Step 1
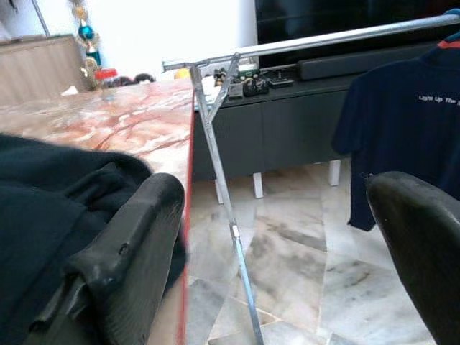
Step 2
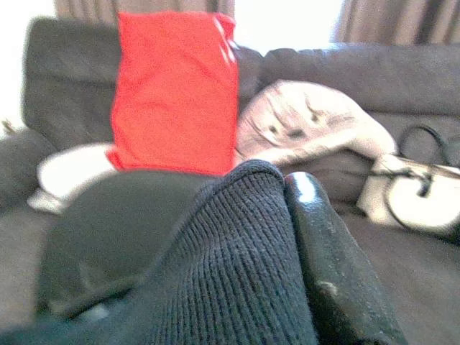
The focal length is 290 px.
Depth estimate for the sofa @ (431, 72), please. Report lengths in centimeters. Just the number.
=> 90.3
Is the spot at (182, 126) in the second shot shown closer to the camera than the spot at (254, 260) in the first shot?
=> yep
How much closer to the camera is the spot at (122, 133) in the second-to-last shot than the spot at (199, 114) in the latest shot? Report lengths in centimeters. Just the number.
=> 45.1
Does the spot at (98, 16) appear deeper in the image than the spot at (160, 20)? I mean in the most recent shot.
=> yep
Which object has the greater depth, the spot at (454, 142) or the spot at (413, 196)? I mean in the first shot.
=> spot at (454, 142)
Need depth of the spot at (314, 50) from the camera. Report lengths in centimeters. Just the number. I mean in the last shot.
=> 101.3
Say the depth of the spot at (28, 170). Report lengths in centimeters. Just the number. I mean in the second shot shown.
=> 89.7
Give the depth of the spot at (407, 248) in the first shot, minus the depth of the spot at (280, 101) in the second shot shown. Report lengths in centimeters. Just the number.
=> -75.8
